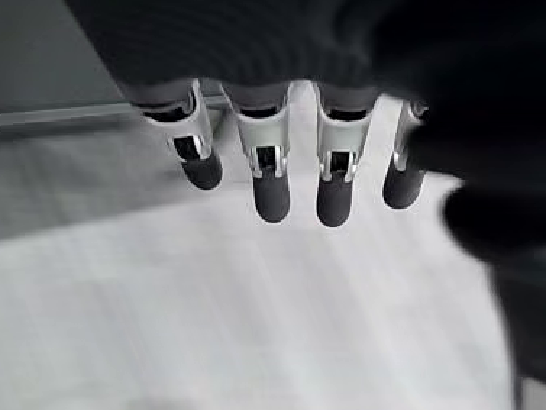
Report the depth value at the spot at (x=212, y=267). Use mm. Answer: ~720mm.
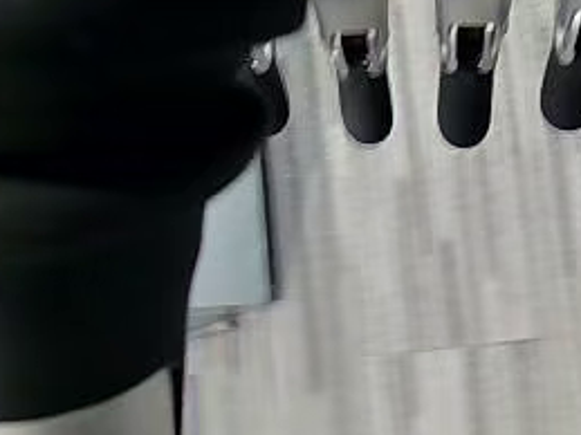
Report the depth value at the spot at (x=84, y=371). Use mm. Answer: ~66mm.
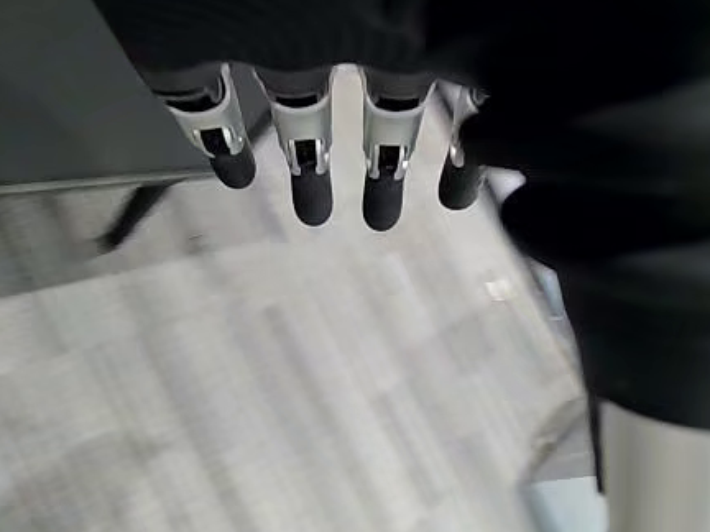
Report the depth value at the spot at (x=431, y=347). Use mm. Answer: ~1031mm.
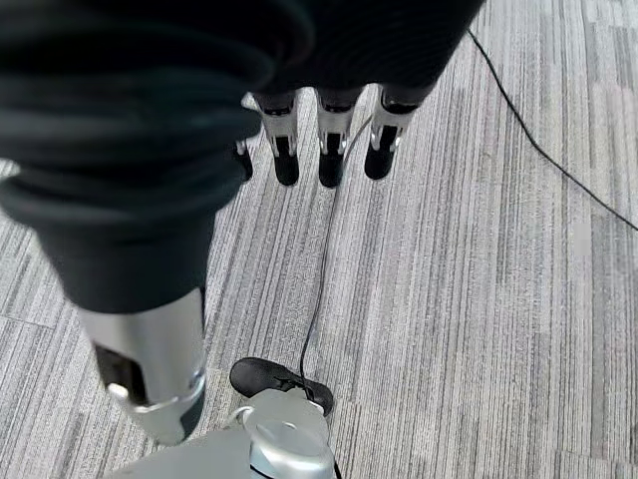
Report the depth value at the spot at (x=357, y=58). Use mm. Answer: ~68mm.
